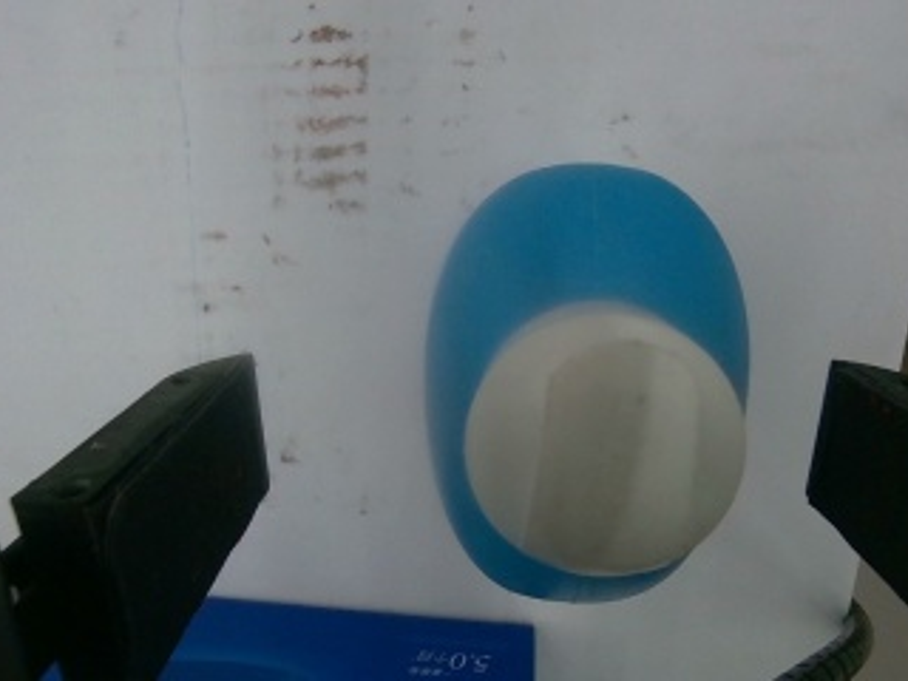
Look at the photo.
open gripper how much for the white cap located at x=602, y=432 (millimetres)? 31 mm.
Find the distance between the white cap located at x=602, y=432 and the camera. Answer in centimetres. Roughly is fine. 7 cm.
